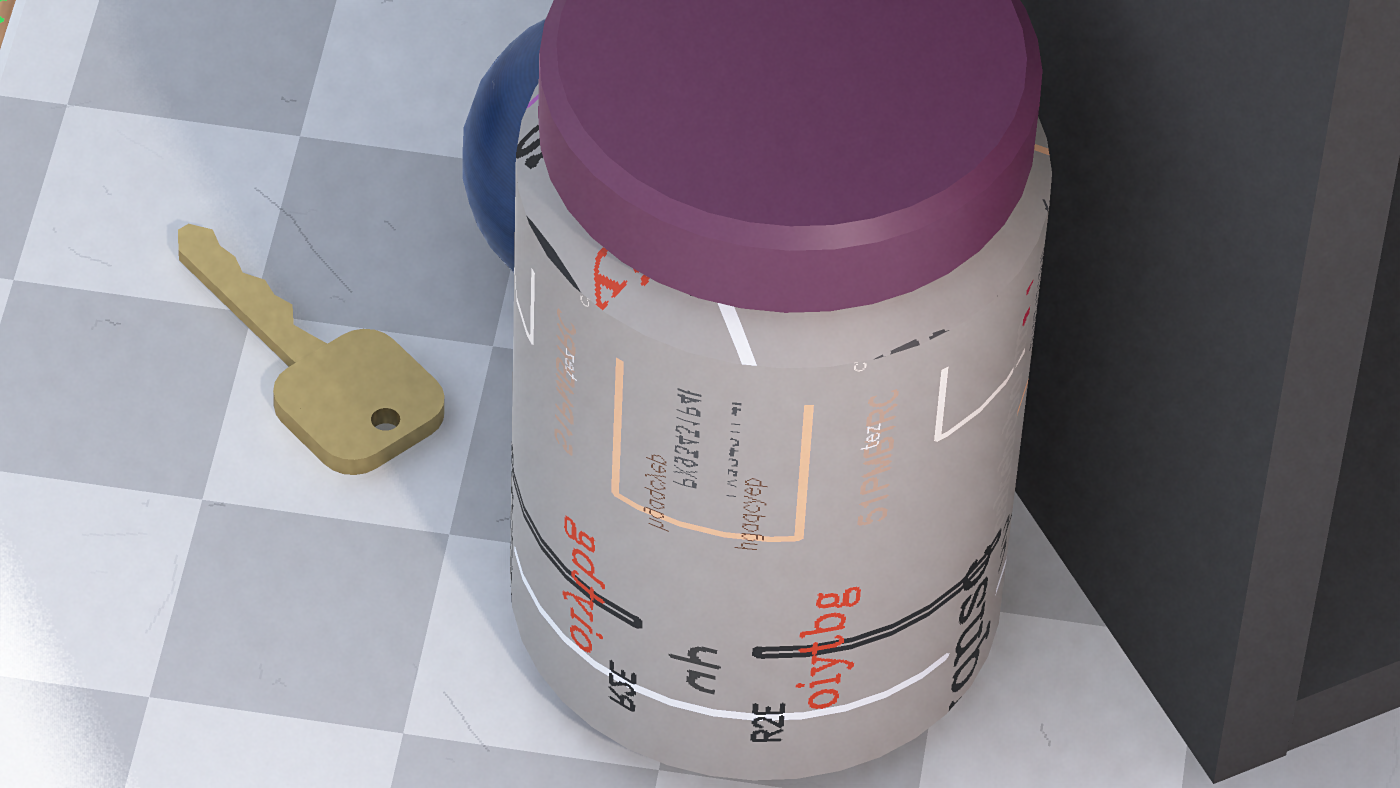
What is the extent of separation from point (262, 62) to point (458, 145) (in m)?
0.032

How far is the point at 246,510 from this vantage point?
2.532ft

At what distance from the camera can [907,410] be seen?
687mm

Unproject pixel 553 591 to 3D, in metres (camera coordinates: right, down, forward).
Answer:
(-0.019, 0.025, 0.731)

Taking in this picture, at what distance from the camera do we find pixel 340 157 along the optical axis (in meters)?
0.814

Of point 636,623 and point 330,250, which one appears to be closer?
point 636,623

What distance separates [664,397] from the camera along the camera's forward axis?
0.685 m

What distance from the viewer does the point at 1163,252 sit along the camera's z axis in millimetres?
706

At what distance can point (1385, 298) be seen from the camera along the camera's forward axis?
0.789 m

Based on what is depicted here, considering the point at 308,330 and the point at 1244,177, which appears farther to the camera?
the point at 308,330

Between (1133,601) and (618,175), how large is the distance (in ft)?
0.392

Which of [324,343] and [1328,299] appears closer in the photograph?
[1328,299]

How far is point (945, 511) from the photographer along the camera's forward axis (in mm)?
709

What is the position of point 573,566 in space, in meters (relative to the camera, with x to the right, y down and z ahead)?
(-0.016, 0.022, 0.722)

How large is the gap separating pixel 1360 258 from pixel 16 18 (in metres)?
0.239

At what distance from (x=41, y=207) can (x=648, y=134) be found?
0.160 metres

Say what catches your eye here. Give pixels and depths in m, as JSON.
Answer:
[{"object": "jar", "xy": [771, 367], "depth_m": 0.675}]

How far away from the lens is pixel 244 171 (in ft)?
2.662
